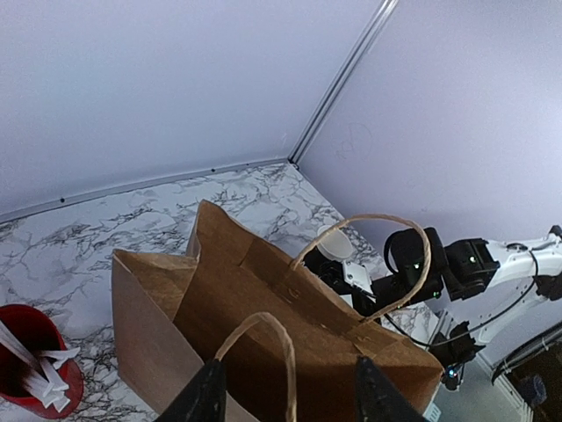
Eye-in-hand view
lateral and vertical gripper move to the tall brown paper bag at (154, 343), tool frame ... left by 0.097 m; down by 0.074 m
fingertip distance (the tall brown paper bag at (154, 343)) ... 0.141 m
